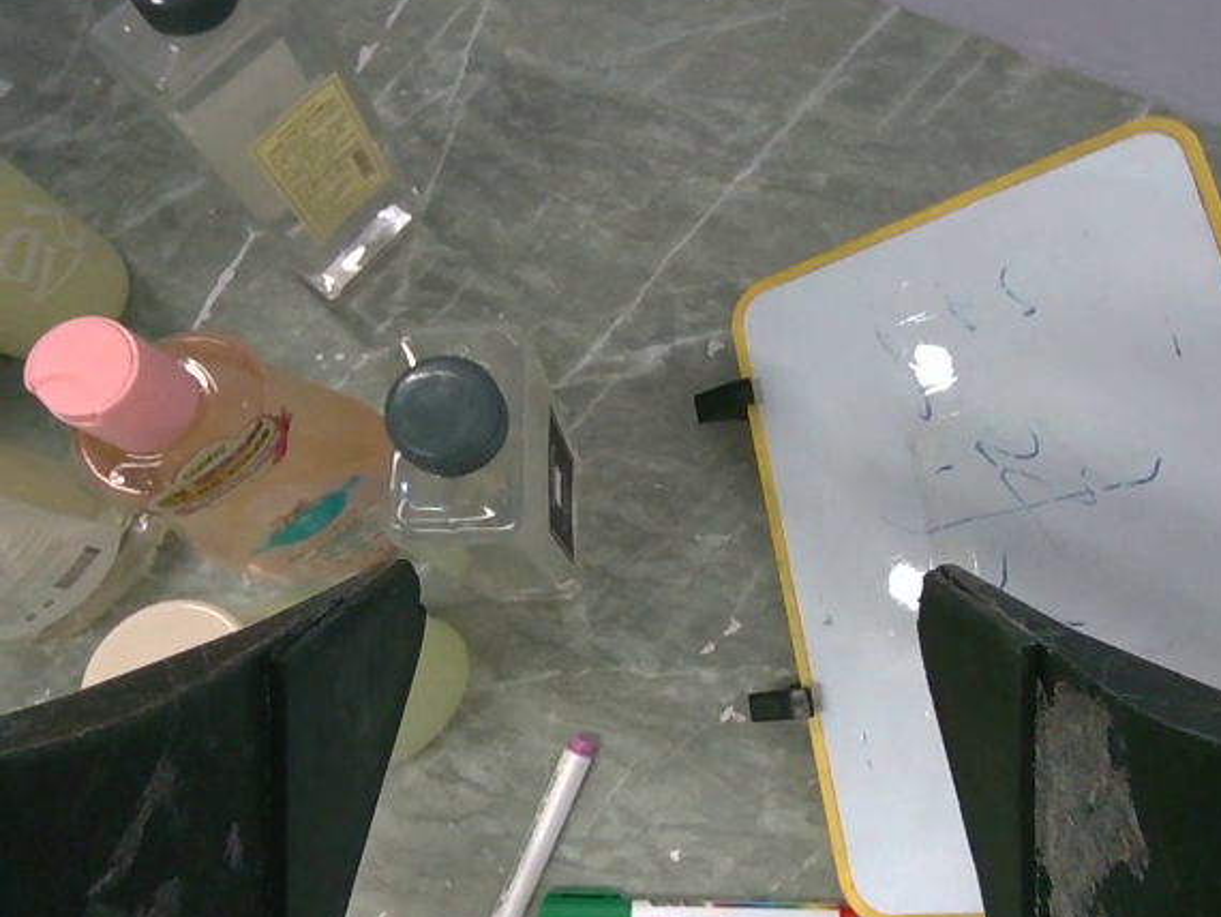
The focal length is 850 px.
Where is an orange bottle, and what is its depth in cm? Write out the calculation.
Location: (264, 465)
Edge pixels: (174, 526), (259, 360)
Size in the image = √((259 - 174)² + (526 - 360)²) = 186 px
Actual size ≈ 6.3 cm
Distance = focal length × actual size / size in the image = 850 × 6.3 / 186 = 28.8 cm
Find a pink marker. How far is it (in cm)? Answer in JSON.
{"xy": [506, 915], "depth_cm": 36.8}
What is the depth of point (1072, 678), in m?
0.092
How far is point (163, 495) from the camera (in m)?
0.254
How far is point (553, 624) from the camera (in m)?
0.411
